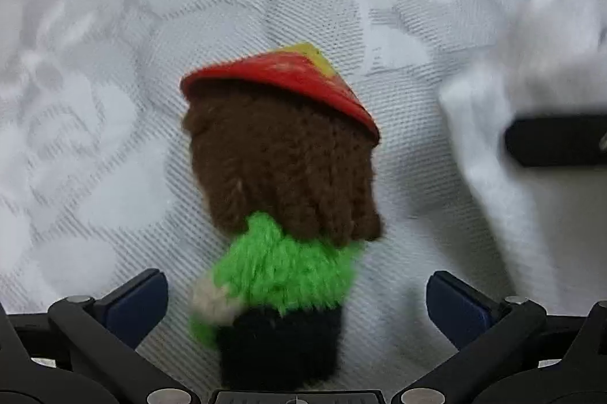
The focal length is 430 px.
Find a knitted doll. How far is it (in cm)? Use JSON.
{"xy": [283, 140], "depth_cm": 12.5}
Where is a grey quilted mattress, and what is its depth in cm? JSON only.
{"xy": [11, 157], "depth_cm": 18.3}
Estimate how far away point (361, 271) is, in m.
0.17
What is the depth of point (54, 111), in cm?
19.4
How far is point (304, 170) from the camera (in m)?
0.12
